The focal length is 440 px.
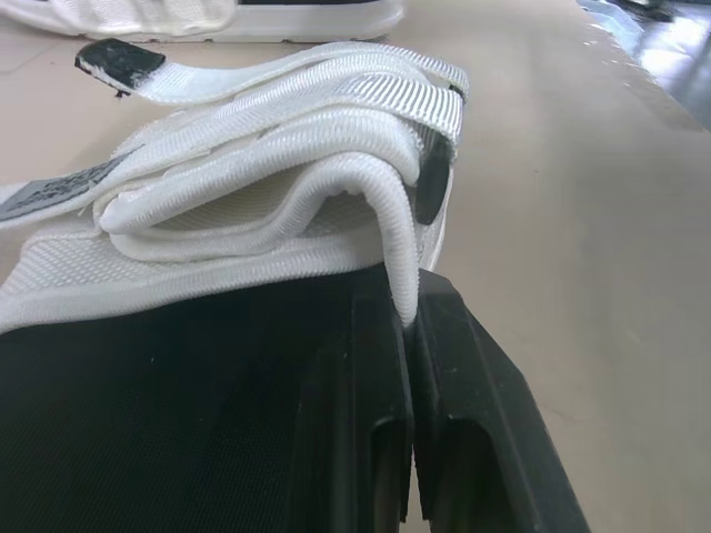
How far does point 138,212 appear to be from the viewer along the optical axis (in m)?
0.098

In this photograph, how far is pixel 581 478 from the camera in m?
0.110

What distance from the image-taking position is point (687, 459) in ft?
0.375

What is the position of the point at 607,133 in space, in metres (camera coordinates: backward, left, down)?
(-0.242, -0.138, -0.076)

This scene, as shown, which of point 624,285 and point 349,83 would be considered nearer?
point 349,83

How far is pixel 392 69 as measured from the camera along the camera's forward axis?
0.106 m

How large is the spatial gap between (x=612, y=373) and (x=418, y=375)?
0.315 ft

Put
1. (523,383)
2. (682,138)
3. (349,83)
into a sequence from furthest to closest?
(682,138)
(349,83)
(523,383)

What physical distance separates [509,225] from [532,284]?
0.108ft

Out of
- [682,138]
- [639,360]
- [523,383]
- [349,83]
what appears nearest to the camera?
[523,383]

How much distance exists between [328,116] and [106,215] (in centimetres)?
6.4

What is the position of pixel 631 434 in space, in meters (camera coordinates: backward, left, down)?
(-0.118, -0.074, 0.045)

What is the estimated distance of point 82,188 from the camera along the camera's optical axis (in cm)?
11.8

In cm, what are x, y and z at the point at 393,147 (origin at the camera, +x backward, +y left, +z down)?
(-7.4, -0.6, -2.1)

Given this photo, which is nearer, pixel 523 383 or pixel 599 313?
pixel 523 383

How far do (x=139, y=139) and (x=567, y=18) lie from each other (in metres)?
0.431

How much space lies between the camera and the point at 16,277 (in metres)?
0.125

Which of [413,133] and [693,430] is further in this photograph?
[693,430]

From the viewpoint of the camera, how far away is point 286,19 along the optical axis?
31.5 cm

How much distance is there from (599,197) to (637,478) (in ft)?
0.421

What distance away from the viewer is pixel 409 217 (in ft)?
0.237

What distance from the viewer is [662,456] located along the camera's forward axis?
11.4 cm

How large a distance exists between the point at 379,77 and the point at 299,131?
1.08 inches
